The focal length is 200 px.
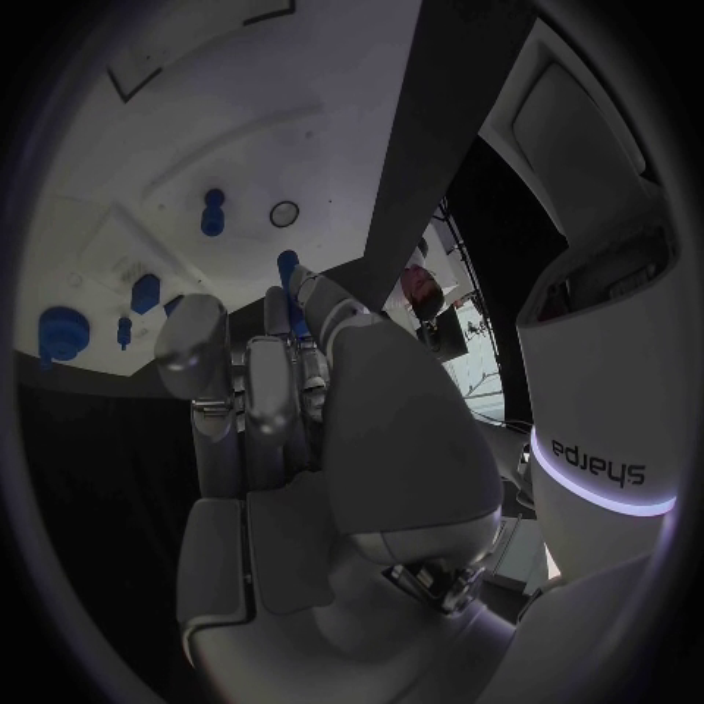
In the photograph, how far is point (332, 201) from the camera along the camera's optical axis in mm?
143

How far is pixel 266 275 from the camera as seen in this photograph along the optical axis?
0.615 ft

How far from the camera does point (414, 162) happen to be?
5.31 inches

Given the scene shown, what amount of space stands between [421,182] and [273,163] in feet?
0.47

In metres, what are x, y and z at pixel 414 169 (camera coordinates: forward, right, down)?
(0.142, 0.060, -0.130)

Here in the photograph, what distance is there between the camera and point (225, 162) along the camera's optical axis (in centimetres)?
7.5

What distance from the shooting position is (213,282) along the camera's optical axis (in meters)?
0.15

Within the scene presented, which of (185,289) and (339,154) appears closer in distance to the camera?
(339,154)

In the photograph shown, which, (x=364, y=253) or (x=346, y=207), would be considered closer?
(x=346, y=207)

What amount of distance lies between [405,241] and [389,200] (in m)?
0.09

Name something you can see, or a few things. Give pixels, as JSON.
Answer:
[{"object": "short blue peg", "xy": [289, 270]}]

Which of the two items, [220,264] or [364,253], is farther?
[364,253]

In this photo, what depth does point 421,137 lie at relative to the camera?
0.370 ft

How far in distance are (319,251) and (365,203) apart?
0.202ft

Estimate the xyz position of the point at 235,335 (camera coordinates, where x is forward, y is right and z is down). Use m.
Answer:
(0.277, -0.171, -0.020)

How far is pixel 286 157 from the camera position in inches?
3.62

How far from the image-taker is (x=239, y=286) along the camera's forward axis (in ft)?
0.60

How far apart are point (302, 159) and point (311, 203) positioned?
0.04m
